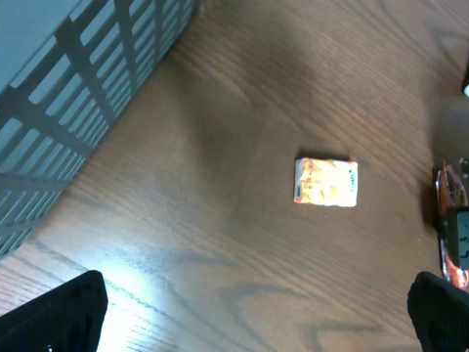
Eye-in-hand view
Estimate how far the grey slatted basket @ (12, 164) sits to the left or right of the gripper tips. 136 mm to the left.
Measure how far the grey slatted basket sits above or below the gripper's centerline in the wrist view. 1 mm up.
Tool tip moves 200 mm along its heading. Still short of the grey slatted basket afterwards? No.
